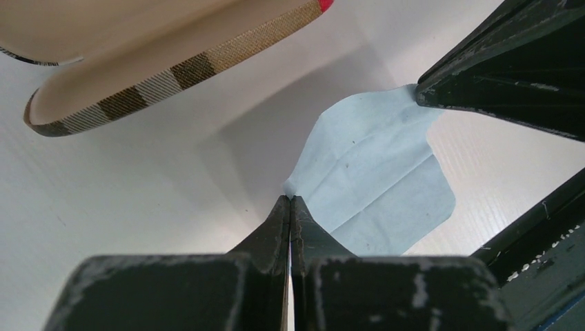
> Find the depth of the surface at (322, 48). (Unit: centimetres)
19.4cm
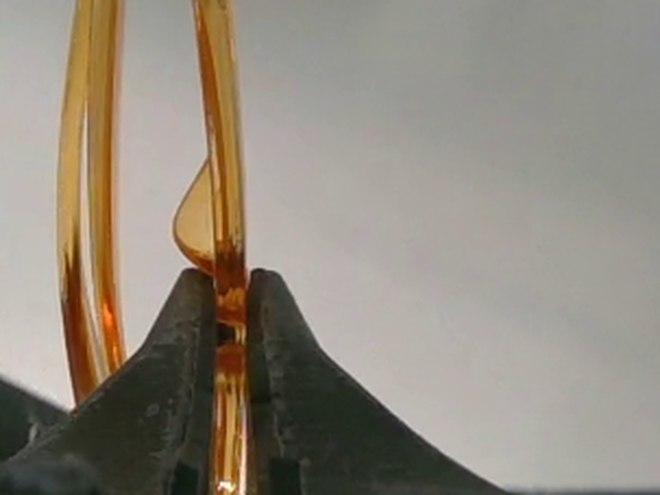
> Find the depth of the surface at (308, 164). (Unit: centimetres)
33.2cm
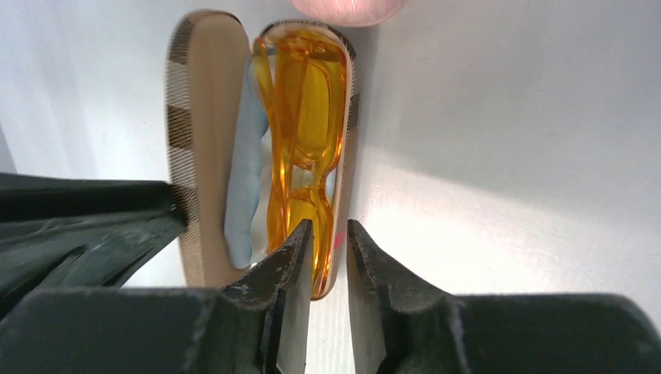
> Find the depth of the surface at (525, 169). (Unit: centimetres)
13.8cm
